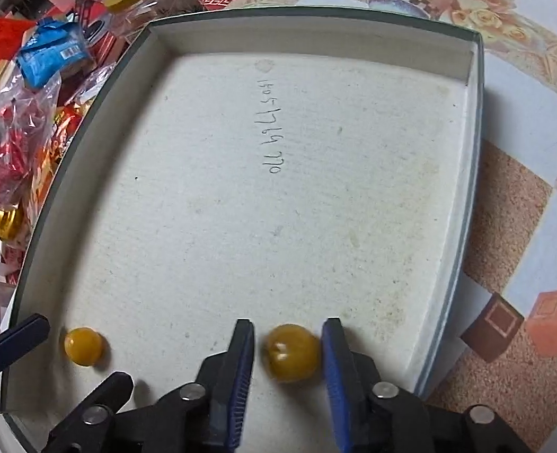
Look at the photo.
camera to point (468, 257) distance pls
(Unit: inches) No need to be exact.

5 in

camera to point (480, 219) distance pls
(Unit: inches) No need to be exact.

5 in

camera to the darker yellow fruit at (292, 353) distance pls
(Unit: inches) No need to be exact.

4 in

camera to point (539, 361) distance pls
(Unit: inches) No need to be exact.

4 in

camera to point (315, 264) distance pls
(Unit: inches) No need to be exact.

5 in

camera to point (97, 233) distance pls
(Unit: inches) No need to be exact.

7 in

